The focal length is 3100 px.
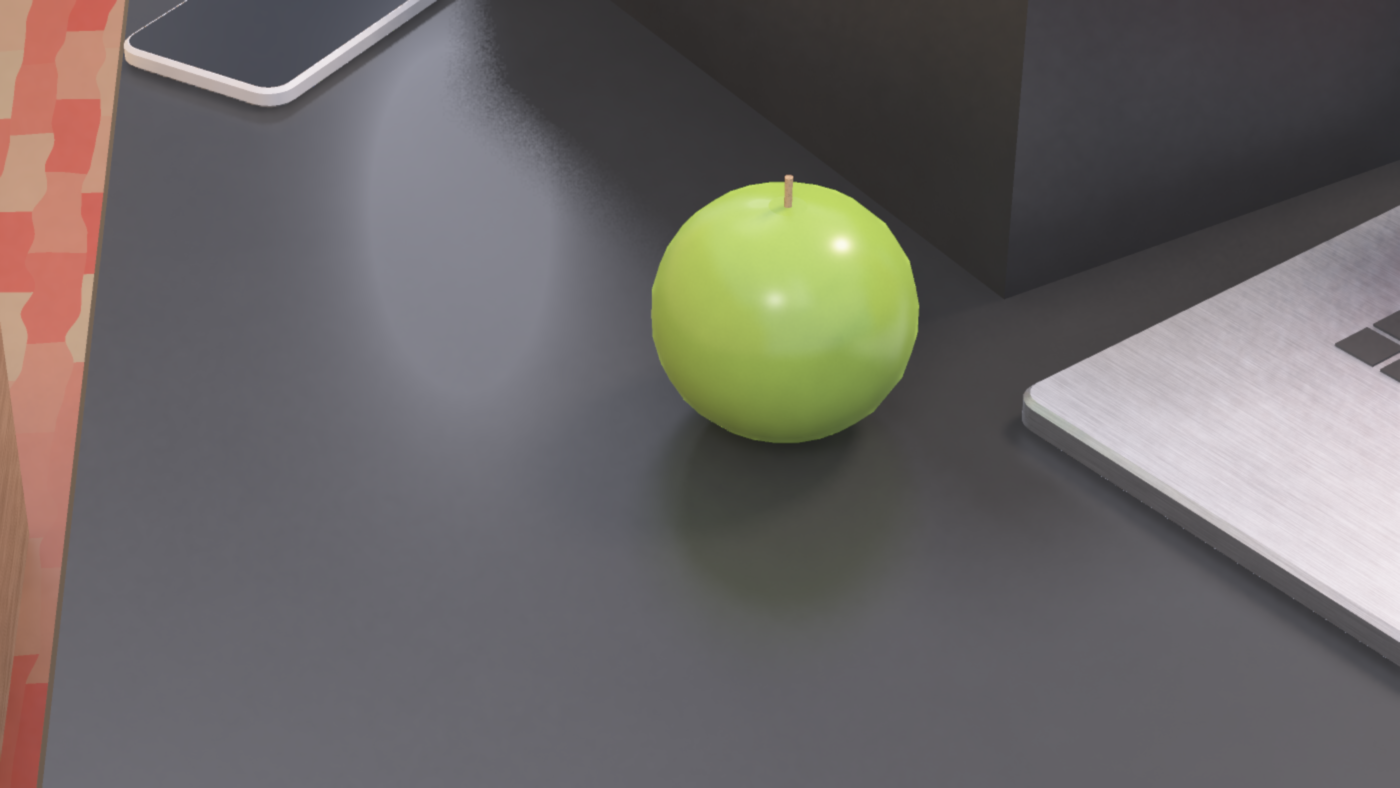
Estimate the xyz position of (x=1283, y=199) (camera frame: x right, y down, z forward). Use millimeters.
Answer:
(209, -70, 1107)

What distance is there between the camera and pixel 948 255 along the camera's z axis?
3.520ft

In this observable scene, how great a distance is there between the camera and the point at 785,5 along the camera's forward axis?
1.116 meters

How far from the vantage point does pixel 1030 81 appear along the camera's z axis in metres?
1.006

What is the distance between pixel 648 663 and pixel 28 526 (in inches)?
48.39

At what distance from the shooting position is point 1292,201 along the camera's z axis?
110.7cm

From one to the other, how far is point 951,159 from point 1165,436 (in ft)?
0.464

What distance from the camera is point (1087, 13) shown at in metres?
1.005

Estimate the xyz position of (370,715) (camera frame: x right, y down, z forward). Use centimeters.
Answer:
(-9.2, 9.0, 86.8)

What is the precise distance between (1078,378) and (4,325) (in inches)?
55.00

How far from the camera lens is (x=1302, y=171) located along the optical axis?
110.5 cm

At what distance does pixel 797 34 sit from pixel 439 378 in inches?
8.01

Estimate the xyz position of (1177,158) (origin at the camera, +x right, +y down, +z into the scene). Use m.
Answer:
(0.164, -0.081, 1.065)

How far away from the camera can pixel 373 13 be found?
120.0 cm

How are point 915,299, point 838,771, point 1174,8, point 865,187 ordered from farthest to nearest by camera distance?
1. point 865,187
2. point 1174,8
3. point 915,299
4. point 838,771

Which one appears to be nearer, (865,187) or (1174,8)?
(1174,8)

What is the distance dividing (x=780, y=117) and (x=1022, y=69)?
16.0cm

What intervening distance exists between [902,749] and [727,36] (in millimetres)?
382

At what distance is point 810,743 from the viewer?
861 millimetres

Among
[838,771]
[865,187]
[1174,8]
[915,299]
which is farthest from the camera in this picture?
[865,187]

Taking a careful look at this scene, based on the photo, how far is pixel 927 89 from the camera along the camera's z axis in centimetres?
105.3

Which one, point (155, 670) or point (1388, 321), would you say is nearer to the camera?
point (155, 670)

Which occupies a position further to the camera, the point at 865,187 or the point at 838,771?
the point at 865,187
